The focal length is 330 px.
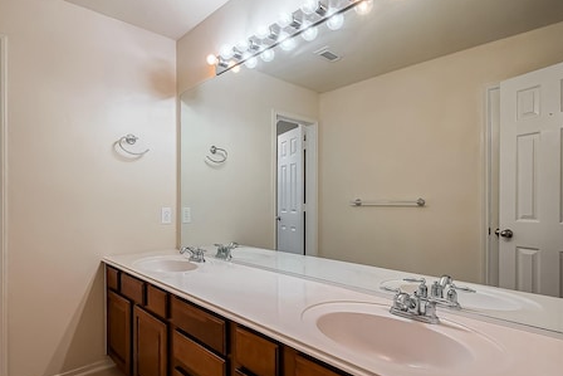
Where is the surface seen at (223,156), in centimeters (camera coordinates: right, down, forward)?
(-43, -22, 228)

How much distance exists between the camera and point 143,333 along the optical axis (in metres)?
1.74

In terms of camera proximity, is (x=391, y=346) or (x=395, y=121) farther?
(x=395, y=121)

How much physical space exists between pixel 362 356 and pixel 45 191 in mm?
2006

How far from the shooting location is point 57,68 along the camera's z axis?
194cm

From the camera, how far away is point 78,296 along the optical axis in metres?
2.06

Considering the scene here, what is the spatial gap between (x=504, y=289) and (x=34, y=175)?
238cm

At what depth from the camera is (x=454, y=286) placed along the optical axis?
1.28m

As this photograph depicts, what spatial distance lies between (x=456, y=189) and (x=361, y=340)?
65 centimetres

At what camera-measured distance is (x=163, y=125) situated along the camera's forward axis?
2.46 meters

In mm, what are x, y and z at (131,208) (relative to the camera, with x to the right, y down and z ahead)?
(-1109, 146, 2295)

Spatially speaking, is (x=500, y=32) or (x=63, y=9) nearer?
(x=500, y=32)

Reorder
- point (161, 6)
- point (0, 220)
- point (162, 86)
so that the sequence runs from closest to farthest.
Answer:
point (0, 220)
point (161, 6)
point (162, 86)

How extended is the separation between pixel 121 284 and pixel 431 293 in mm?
1706

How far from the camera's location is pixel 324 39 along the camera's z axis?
5.51 ft

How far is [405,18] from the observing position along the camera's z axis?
141cm

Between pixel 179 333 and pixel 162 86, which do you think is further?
pixel 162 86

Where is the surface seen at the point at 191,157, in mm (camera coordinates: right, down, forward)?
(-705, -235, 2460)

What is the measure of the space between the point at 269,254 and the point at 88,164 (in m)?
1.35

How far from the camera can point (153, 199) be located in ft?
7.93

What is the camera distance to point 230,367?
48.3 inches

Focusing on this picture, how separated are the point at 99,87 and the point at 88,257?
1.17 m

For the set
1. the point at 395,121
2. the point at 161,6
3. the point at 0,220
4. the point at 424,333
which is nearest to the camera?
the point at 424,333
